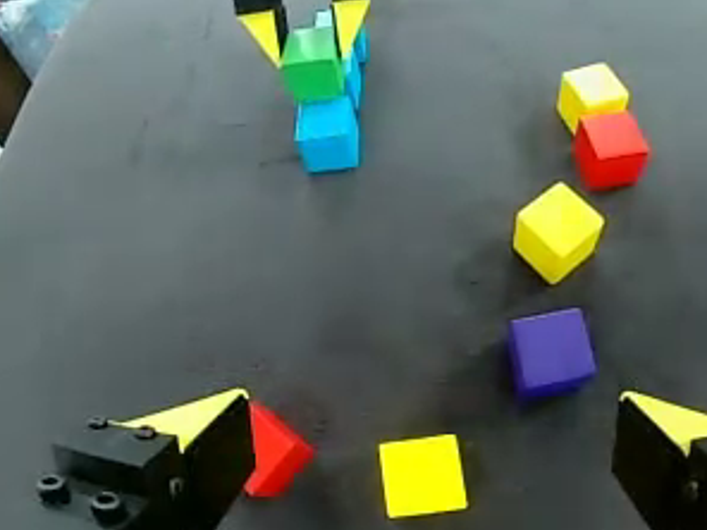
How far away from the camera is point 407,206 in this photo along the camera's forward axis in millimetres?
268

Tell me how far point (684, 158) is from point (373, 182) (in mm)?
186

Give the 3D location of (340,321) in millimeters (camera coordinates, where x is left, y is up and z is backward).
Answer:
(7, -28, -247)

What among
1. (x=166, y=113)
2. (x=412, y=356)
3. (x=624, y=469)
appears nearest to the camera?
(x=624, y=469)

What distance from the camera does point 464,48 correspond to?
31.8 centimetres

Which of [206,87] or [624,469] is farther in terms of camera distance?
[206,87]

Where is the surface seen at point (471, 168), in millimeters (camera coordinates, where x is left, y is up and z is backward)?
(-65, 54, -271)

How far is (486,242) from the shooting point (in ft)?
0.819

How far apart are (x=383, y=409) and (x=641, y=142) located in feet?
0.609

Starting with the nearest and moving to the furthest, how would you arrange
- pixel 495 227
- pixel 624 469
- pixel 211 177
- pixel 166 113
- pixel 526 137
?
pixel 624 469, pixel 495 227, pixel 526 137, pixel 211 177, pixel 166 113

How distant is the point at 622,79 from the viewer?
28.0cm

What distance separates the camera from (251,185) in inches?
11.70

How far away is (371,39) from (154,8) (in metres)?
0.258

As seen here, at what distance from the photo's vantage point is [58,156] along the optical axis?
1.173 feet

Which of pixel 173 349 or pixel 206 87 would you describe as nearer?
pixel 173 349

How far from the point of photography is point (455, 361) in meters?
0.226

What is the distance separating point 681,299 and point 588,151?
92mm

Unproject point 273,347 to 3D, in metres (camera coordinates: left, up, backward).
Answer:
(0.040, -0.041, -0.248)

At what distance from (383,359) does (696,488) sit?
0.578 ft

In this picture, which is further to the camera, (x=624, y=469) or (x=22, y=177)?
(x=22, y=177)

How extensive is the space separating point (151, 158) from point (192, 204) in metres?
0.061

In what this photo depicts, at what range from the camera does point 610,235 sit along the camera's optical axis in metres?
0.236

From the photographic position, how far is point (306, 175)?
11.49 inches
